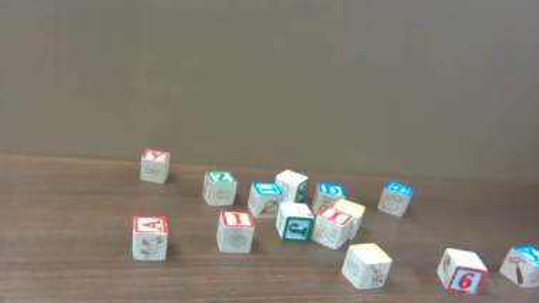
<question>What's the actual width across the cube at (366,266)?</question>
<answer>39 mm</answer>
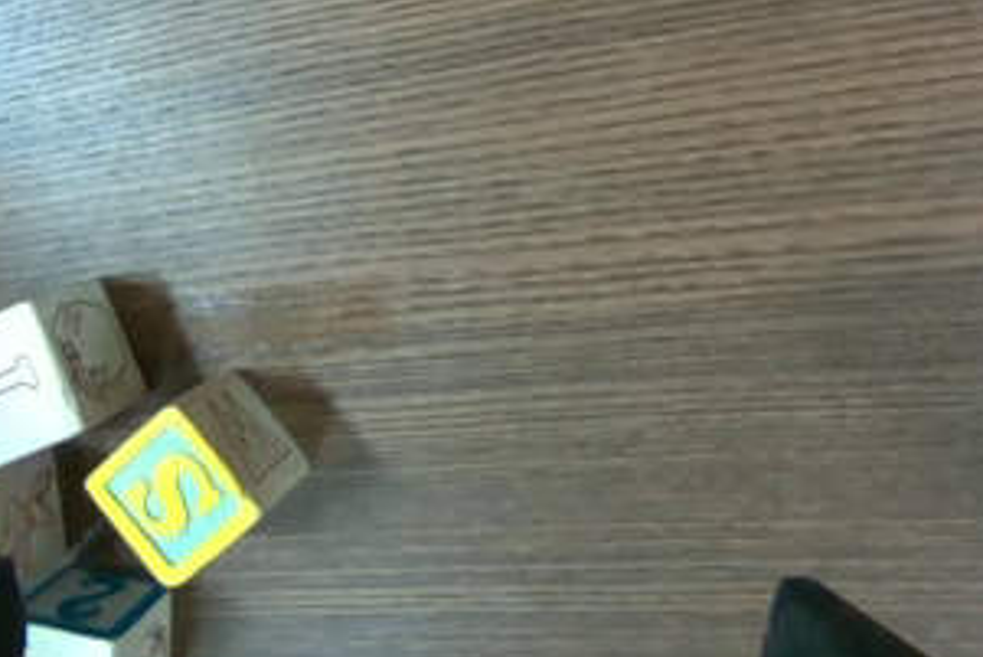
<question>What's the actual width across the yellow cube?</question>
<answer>39 mm</answer>
